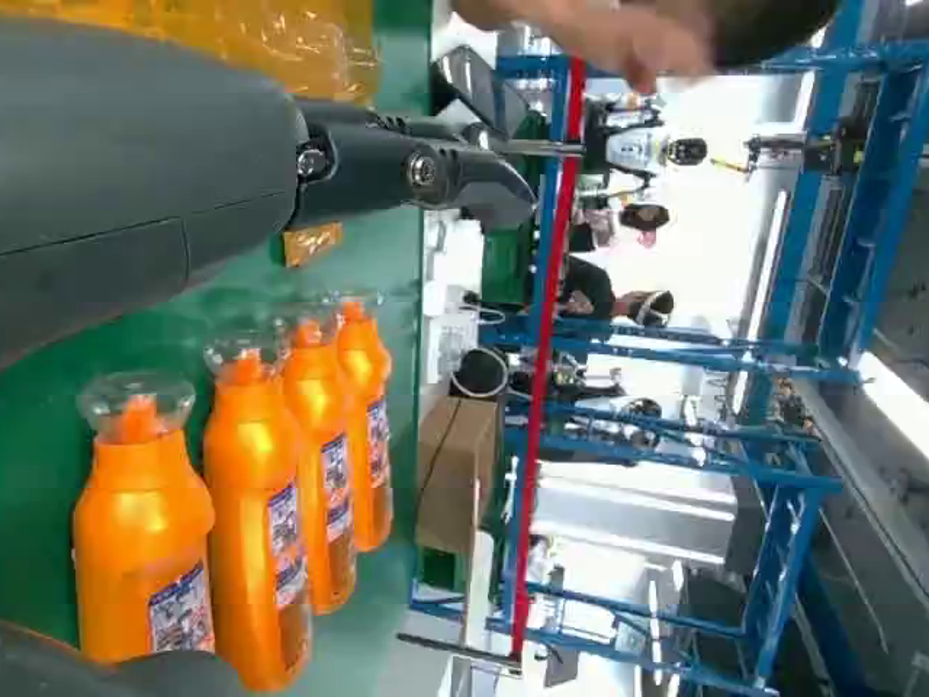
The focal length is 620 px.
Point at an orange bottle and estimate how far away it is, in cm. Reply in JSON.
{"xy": [167, 565], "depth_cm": 35.1}
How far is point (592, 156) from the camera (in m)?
4.071
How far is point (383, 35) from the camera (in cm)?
73.8
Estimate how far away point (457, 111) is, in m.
1.002
